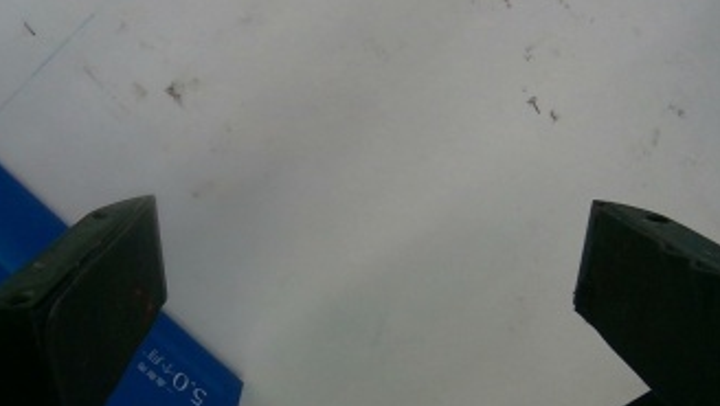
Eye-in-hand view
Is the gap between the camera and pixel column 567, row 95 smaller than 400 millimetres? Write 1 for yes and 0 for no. 1
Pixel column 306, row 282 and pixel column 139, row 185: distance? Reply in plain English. The distance from pixel column 306, row 282 to pixel column 139, row 185 is 93 millimetres.
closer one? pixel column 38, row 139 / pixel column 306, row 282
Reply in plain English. The nearer to the camera, of pixel column 38, row 139 and pixel column 306, row 282, is pixel column 38, row 139.
